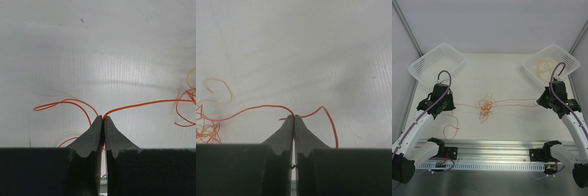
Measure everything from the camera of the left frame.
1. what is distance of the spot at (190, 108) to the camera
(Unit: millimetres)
292
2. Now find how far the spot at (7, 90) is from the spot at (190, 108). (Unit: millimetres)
317
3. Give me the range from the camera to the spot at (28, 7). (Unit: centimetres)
23.1
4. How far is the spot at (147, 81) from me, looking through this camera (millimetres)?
272
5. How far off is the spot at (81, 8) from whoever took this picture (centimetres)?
23.8
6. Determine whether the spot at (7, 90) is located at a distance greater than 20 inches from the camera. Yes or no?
no
